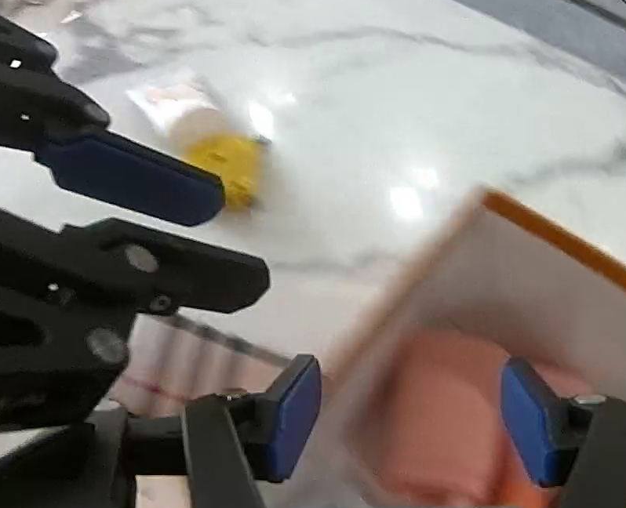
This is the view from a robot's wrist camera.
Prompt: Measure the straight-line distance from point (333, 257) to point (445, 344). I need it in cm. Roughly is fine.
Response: 12cm

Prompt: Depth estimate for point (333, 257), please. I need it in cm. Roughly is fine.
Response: 36cm

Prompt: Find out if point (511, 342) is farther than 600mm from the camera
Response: No

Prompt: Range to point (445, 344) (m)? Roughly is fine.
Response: 0.26m

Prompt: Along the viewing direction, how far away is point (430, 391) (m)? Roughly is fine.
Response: 0.25m

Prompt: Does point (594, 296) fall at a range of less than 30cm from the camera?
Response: Yes

